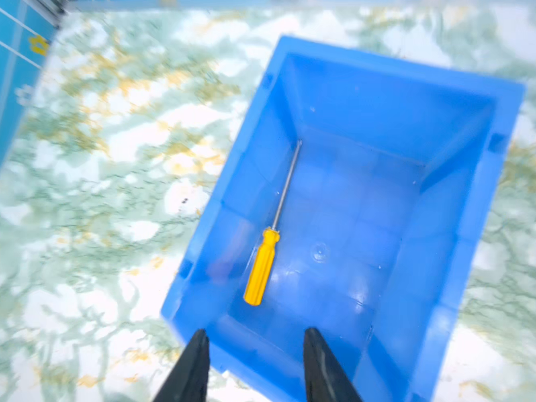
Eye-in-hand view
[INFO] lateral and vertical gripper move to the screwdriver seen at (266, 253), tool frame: Right 0.02 metres, then down 0.08 metres
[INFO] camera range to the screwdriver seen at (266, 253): 0.26 metres
